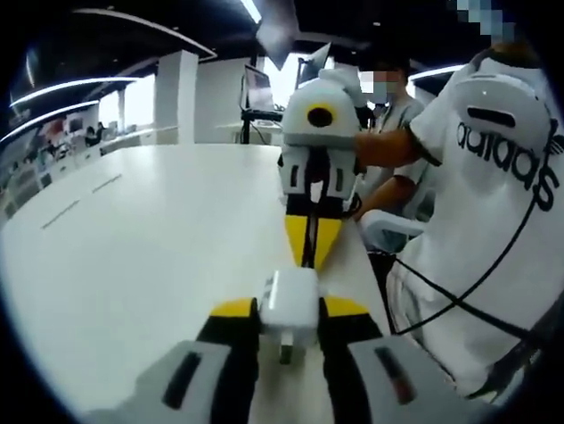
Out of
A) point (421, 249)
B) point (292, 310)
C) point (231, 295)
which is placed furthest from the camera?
point (421, 249)

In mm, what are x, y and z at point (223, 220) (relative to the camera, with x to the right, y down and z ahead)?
(-77, 11, 238)

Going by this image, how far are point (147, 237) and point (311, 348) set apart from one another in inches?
8.34

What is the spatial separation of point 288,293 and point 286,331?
0.02 m

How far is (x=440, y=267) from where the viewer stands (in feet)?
0.67

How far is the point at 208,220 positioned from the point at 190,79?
477.6 centimetres

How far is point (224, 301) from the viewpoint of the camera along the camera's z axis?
0.13 m

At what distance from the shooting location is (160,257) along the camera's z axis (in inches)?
6.41

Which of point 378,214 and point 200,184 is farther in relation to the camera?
point 378,214

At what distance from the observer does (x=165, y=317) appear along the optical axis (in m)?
0.11

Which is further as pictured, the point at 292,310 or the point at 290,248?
the point at 290,248

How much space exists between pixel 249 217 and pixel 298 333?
0.18 metres

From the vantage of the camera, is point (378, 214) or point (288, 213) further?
point (378, 214)

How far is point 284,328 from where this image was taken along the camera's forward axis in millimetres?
85

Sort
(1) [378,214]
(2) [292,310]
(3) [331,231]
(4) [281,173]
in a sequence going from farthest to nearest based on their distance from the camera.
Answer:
(1) [378,214]
(4) [281,173]
(3) [331,231]
(2) [292,310]

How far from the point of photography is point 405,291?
0.811ft

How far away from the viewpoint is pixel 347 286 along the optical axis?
0.509 feet

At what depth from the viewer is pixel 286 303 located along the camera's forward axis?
0.312 ft

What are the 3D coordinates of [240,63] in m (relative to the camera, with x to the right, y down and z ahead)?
(-1.116, -3.858, 3.684)

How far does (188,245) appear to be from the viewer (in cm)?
18.7

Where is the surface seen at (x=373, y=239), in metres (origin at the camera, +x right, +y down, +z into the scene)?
(0.249, 0.075, 0.462)

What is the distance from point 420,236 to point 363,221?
0.564ft

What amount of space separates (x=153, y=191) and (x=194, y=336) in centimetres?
30.1
